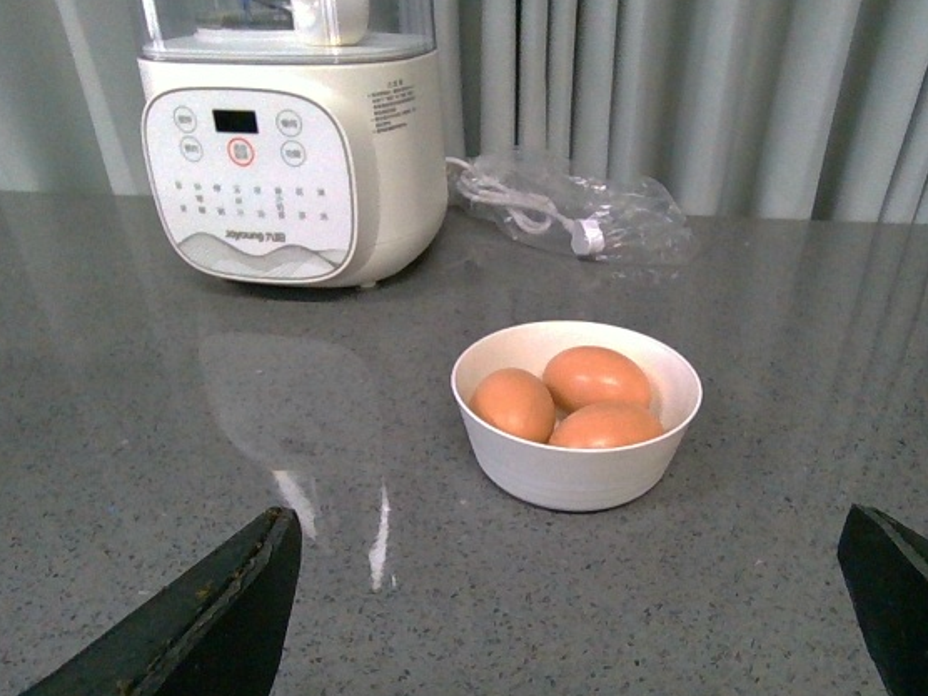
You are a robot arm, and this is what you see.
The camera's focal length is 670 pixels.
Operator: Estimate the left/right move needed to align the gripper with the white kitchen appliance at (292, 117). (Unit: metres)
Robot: left: 0.144 m
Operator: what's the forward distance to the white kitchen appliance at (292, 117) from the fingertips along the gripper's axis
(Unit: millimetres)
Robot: 371 mm
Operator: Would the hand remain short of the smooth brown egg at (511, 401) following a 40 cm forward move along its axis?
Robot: no
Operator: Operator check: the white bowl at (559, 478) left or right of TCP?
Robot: right
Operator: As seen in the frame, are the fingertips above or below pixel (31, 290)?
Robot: below
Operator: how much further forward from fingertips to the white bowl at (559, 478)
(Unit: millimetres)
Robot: 149 mm
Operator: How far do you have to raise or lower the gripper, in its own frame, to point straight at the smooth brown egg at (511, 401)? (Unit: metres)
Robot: down: 0.096 m
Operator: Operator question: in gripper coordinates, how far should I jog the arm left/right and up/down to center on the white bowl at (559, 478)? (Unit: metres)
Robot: right: 0.015 m, down: 0.110 m
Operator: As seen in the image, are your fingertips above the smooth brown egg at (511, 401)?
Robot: no
